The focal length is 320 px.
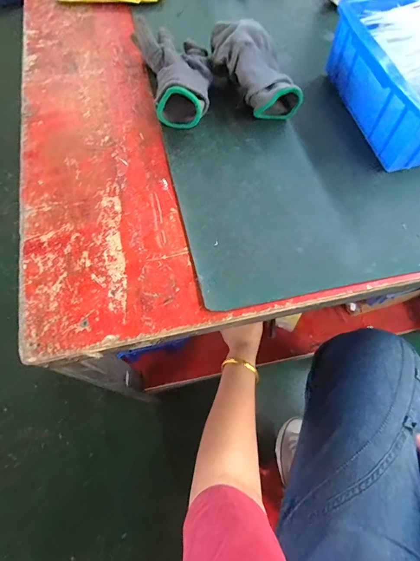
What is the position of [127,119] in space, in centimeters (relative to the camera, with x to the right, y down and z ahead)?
(-10.8, -21.1, 42.3)

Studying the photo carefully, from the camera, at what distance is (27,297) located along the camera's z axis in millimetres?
327

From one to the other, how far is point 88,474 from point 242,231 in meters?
0.92

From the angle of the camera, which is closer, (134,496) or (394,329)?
(394,329)

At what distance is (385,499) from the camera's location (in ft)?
1.20

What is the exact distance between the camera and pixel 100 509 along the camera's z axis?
89.6cm

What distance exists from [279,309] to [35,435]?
0.97 meters

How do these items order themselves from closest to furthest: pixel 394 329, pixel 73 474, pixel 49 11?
pixel 49 11, pixel 394 329, pixel 73 474

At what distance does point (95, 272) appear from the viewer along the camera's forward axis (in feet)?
1.11

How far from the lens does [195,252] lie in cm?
34.4

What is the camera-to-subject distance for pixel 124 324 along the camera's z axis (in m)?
0.32

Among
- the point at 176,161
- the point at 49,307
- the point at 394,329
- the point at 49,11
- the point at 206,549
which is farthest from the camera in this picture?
the point at 394,329

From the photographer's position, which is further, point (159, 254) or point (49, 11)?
point (49, 11)

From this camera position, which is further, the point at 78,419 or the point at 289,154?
the point at 78,419

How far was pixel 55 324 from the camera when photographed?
31.5 centimetres

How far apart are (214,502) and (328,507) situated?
165 millimetres

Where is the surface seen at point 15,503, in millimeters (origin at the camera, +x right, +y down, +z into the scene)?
(-549, 628, 908)

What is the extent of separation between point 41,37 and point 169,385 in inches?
25.67

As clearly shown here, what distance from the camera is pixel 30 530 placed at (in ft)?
2.89

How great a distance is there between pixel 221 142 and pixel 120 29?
0.28 meters

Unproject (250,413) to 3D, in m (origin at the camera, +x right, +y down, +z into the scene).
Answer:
(0.055, 0.181, 0.439)

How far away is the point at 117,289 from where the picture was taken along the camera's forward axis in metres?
0.33

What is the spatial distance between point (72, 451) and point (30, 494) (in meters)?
0.15
